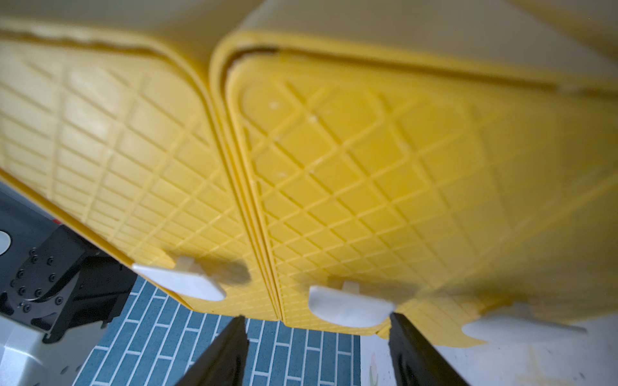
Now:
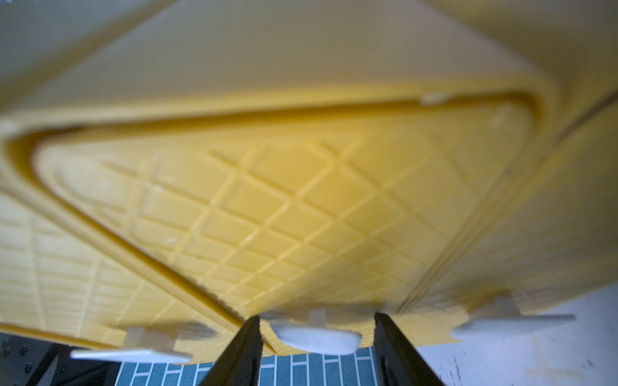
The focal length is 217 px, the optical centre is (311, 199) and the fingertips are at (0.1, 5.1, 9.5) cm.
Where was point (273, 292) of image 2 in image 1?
[326, 253]
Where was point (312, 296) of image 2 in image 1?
[356, 265]
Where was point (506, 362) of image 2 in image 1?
[497, 368]
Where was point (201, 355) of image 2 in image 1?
[223, 302]
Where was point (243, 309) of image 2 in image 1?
[285, 266]
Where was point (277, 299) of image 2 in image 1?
[322, 262]
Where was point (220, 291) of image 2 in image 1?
[279, 241]
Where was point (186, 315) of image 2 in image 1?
[239, 253]
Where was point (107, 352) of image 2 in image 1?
[166, 271]
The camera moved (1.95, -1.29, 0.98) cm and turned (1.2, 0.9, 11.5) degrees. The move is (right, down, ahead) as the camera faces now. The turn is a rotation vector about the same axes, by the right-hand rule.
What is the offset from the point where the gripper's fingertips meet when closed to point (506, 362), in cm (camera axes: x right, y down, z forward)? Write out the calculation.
In image 1: (497, 368)
Lens distortion: small
With the camera's turn undone = (497, 368) rotated by (-1.2, -0.9, -11.5) degrees = (524, 332)
Parallax in y = 332 - 362 = -30 px
Pixels from centre = 332 - 199 = 133 px
Depth = (focal length * move down - pixels from centre * move ahead) / parallax = (217 * (-1.29) - 133 * 0.98) / (-30) = (-279.93 - 130.34) / (-30) = -410.27 / (-30) = 13.7 cm
Right of the camera ≈ 12.3 cm
Down from the camera ≈ 9.6 cm
Offset = (right, down, depth) - fingertips = (12.3, 9.6, 13.7) - (0.1, 5.1, 9.5) = (12.2, 4.5, 4.2) cm
If I closed now, would that point be between the fingertips? no
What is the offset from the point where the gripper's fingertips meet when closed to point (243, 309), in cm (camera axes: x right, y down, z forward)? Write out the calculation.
In image 1: (285, 266)
Lens distortion: small
With the camera's turn undone = (285, 266) rotated by (-1.2, -0.9, -11.5) degrees = (296, 275)
Parallax in x = 296 - 243 = 53 px
Pixels from centre = 296 - 311 = -15 px
Depth = (focal length * move right - pixels from centre * move ahead) / parallax = (217 * 1.95 - (-15) * 0.98) / 53 = (423.15 - (-14.7)) / 53 = 437.85 / 53 = 8.3 cm
Right of the camera ≈ -2.6 cm
Down from the camera ≈ 3.9 cm
Offset = (right, down, depth) - fingertips = (-2.6, 3.9, 8.3) - (0.1, 5.1, 9.5) = (-2.7, -1.2, -1.2) cm
If I closed now, would that point be between the fingertips? maybe
